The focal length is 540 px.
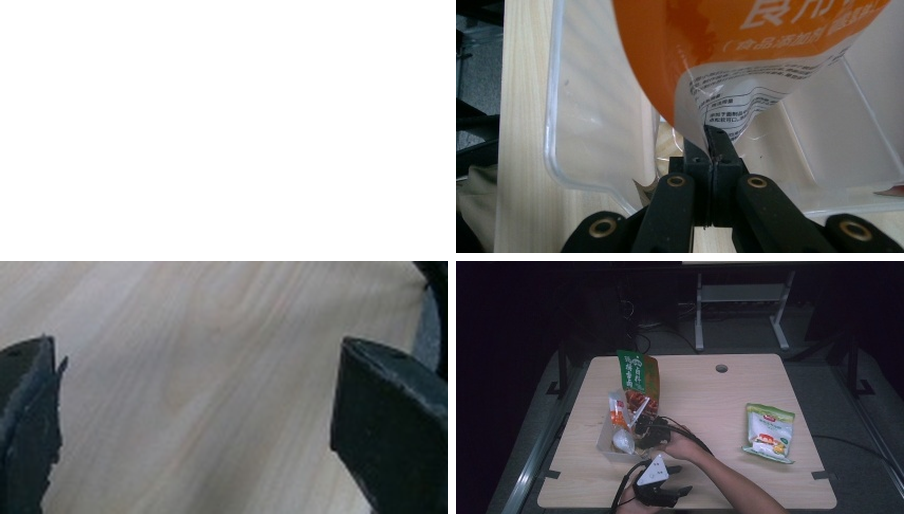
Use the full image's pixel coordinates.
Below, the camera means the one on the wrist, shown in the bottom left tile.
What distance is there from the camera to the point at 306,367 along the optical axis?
20.0cm

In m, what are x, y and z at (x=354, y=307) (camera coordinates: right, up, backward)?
(0.051, 0.032, -0.224)

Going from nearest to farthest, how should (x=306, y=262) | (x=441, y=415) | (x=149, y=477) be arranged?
(x=441, y=415), (x=149, y=477), (x=306, y=262)

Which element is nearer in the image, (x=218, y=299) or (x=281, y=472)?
(x=281, y=472)

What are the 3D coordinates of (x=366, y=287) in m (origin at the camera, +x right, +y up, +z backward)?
(0.058, 0.042, -0.232)

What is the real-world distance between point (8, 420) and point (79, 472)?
92 millimetres

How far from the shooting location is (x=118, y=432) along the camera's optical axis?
17.0 centimetres

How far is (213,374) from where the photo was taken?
190 mm

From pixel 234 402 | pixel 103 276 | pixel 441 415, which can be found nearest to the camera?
pixel 441 415

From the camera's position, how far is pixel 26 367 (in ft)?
0.275

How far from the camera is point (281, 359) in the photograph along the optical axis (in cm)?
20.0

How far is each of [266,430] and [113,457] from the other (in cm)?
5.0

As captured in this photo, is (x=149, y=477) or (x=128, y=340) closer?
(x=149, y=477)

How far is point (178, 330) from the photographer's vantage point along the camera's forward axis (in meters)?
0.199

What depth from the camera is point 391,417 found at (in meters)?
0.089

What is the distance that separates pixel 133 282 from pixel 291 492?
99 mm

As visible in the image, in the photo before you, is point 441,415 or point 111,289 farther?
point 111,289

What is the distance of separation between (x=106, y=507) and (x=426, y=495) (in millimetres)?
99

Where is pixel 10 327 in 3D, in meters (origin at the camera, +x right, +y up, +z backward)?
(-0.076, 0.021, -0.185)

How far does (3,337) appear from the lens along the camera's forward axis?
0.596ft

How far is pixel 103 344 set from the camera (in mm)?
188

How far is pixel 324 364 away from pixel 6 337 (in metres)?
0.114

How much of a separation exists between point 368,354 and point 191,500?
0.082 m
